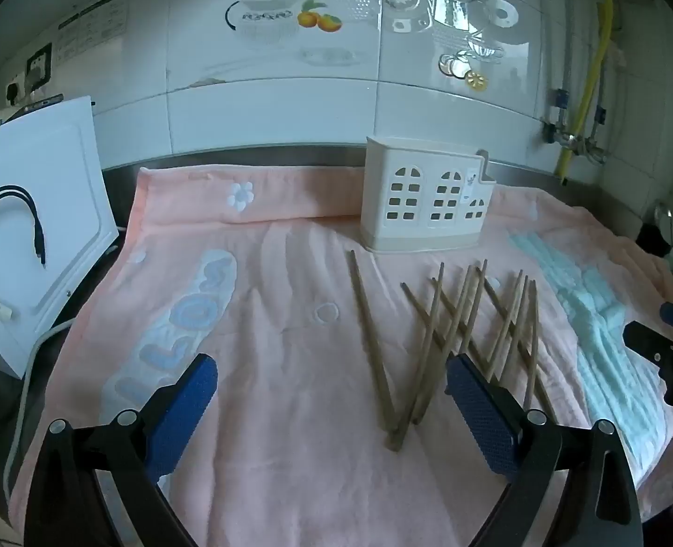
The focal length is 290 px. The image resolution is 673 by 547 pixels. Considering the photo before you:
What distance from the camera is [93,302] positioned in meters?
0.259

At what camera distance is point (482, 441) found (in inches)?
2.86

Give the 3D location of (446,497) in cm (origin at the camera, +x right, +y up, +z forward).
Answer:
(7.5, -15.1, 14.0)

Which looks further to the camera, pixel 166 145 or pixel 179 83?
pixel 166 145

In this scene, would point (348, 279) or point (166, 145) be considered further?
point (166, 145)

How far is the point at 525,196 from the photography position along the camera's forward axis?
1.573 feet

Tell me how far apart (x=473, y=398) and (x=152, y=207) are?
462mm

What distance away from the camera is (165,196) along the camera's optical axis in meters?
0.373

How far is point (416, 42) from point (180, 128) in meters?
0.401

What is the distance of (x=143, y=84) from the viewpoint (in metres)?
0.304

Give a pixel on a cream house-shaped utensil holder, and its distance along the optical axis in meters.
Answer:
(423, 203), 0.347 meters

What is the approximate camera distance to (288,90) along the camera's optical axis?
0.365m

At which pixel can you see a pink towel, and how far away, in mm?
(283, 347), 244 mm

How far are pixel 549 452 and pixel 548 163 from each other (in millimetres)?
663

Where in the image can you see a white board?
[66,184]

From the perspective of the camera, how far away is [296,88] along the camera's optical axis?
365 mm

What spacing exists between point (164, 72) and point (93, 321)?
1.225 feet

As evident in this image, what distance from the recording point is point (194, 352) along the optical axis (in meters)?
0.232

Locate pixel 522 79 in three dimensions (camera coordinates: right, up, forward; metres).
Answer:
(0.354, 0.368, 0.365)

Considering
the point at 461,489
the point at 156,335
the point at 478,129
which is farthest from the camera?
the point at 478,129
